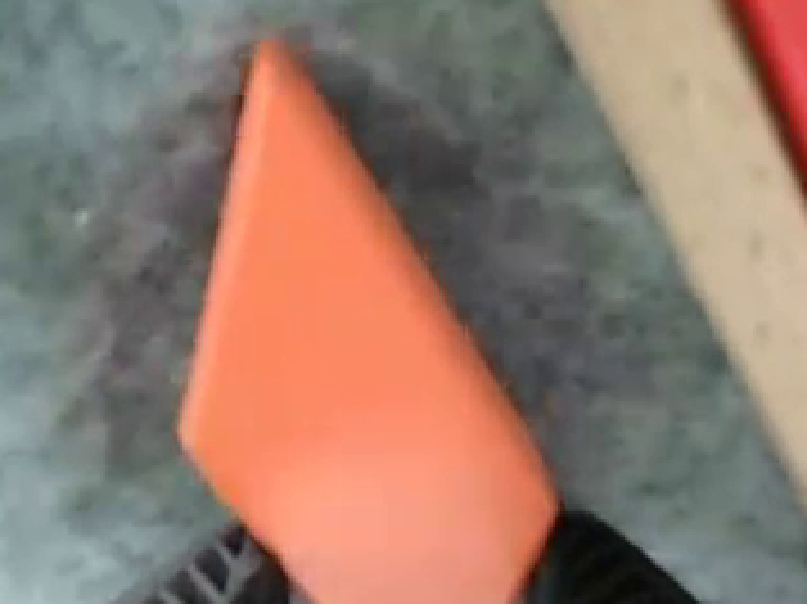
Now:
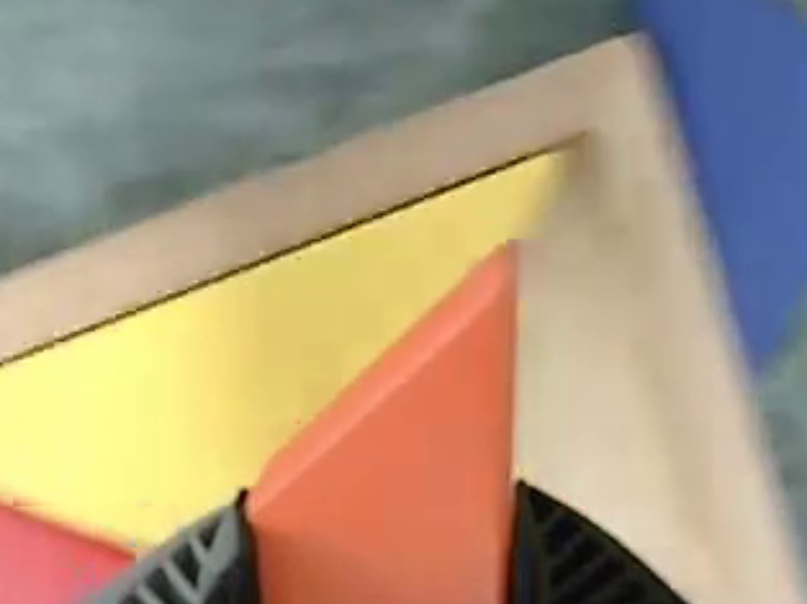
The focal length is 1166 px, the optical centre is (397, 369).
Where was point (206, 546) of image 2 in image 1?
on the gripper
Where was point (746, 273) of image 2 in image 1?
out of view
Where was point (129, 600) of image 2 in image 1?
on the gripper
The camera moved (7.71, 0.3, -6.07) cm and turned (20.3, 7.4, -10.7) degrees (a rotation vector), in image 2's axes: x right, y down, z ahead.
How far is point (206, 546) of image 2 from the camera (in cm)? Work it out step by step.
Same point in image 1: it moves with the camera, so can't triangulate
Depth by eye ~ 11.4 cm
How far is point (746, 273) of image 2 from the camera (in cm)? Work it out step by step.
Same point in image 1: out of view, so can't triangulate
Depth by eye ~ 13.8 cm
